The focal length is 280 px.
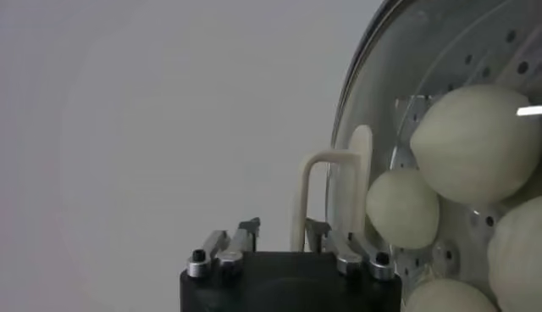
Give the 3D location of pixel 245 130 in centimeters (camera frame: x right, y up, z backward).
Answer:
(-4.9, 4.8, -50.2)

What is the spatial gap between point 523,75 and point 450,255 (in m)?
0.15

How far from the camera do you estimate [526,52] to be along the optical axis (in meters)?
0.18

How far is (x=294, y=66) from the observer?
486 millimetres

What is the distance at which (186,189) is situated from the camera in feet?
1.66

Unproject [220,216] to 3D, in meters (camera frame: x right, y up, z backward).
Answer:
(-0.094, -0.108, -0.509)

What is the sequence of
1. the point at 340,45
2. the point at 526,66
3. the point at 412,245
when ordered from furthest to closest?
the point at 340,45, the point at 412,245, the point at 526,66

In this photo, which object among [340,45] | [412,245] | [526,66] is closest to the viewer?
[526,66]

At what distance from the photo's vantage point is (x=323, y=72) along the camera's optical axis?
0.49 meters

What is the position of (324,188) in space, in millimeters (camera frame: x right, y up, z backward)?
(98, -59, -520)

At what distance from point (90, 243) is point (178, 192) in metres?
0.19

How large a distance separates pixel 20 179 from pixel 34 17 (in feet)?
0.92

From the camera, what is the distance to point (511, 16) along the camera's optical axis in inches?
7.12

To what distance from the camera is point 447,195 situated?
0.641 feet

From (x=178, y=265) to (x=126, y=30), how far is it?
0.42 meters

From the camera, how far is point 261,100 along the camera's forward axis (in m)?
0.49

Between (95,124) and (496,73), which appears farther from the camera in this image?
(95,124)

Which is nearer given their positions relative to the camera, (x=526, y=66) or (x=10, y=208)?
(x=526, y=66)

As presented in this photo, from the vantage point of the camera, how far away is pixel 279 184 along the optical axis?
51.0 cm

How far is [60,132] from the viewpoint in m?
0.49

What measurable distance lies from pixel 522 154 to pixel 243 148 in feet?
1.30

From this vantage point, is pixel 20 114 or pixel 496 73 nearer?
pixel 496 73

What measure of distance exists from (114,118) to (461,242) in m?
0.53
